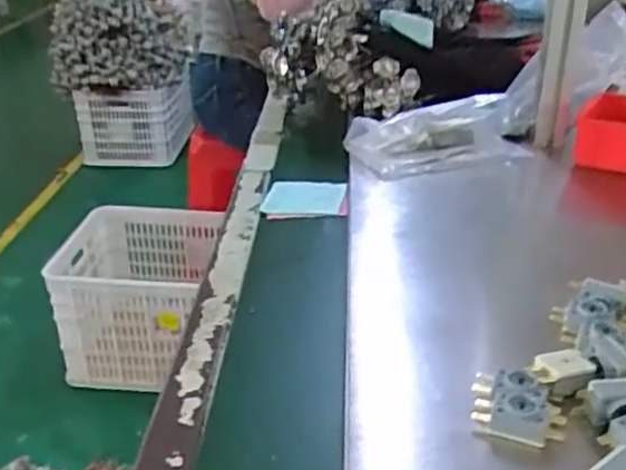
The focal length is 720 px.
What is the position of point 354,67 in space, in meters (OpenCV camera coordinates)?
(0.063, -0.249, 1.085)

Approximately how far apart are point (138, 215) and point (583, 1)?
1369 millimetres

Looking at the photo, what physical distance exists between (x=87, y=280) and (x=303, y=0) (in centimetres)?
82.6

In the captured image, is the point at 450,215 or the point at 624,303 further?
the point at 450,215

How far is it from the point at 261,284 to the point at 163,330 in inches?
41.99

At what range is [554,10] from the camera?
3.089 ft

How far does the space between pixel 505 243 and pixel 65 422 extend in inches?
53.08

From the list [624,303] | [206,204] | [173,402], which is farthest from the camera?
[206,204]

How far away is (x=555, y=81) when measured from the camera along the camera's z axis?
3.181 feet

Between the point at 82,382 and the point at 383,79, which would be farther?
the point at 82,382

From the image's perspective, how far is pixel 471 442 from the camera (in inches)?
18.67

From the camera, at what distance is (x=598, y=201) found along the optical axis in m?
0.930

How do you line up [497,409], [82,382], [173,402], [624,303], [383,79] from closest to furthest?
[497,409] < [173,402] < [624,303] < [383,79] < [82,382]

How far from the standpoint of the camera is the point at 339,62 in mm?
1072

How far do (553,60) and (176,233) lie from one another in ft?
4.084

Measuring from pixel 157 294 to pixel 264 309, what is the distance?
3.448 feet

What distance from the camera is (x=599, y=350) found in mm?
543

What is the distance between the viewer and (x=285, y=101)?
1.192 metres

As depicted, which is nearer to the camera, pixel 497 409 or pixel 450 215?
pixel 497 409

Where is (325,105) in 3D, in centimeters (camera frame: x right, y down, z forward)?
(2.1, -20.4, 114.5)

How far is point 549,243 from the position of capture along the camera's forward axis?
95.4 cm

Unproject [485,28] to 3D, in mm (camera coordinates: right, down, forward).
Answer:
(430, -516, 1811)

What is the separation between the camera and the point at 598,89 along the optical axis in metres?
1.053
